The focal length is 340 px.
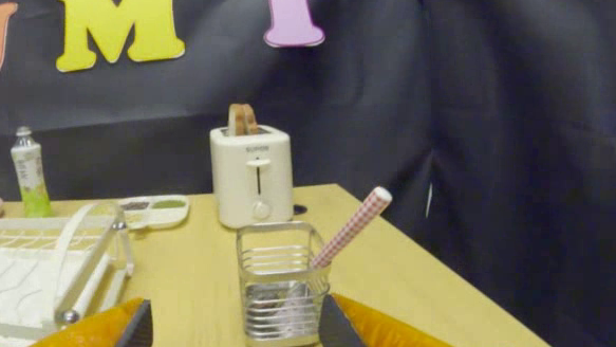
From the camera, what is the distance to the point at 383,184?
0.984 m

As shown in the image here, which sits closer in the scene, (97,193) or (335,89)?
(97,193)

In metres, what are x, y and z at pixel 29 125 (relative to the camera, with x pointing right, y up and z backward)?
(-0.722, 0.149, -0.665)

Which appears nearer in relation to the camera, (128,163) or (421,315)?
(421,315)

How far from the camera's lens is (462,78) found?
82.1cm

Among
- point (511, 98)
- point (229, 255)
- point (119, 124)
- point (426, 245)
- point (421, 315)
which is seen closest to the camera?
point (421, 315)

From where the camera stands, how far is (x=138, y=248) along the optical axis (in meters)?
0.466

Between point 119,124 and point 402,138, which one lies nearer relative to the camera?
point 119,124

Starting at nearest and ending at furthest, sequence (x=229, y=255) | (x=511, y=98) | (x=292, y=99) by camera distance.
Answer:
(x=229, y=255), (x=511, y=98), (x=292, y=99)

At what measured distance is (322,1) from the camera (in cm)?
85.4

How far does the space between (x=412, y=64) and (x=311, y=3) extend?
0.351 m

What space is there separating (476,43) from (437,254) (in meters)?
0.687

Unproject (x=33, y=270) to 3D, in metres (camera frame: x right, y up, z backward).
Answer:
(-0.354, -0.153, -0.323)

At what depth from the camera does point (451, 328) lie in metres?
0.281

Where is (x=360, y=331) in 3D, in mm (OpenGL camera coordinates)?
(23, -68, -116)

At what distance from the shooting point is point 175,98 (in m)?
0.796

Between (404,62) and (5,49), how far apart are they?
1.148 m

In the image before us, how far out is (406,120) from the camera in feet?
3.143

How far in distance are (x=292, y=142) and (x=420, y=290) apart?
627 mm

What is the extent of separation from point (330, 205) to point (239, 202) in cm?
21.0

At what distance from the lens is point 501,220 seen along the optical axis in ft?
2.364

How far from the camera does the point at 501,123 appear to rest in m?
0.712

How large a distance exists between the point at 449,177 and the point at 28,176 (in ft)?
3.365
